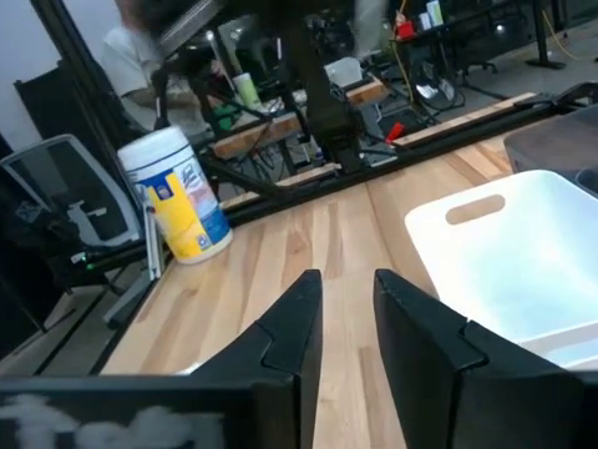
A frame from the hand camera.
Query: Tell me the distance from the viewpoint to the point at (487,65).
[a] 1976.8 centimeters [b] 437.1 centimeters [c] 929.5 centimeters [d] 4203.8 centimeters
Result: b
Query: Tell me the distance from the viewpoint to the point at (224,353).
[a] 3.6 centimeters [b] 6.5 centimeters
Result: b
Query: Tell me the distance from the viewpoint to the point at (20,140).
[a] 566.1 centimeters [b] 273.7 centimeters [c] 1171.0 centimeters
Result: b
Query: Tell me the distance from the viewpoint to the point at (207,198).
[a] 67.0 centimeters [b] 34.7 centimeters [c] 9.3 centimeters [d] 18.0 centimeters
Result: a
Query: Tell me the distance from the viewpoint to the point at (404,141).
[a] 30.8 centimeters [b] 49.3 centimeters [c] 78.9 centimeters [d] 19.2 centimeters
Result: c
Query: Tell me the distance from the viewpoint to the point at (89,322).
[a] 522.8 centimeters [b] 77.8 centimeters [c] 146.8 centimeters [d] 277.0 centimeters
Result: d
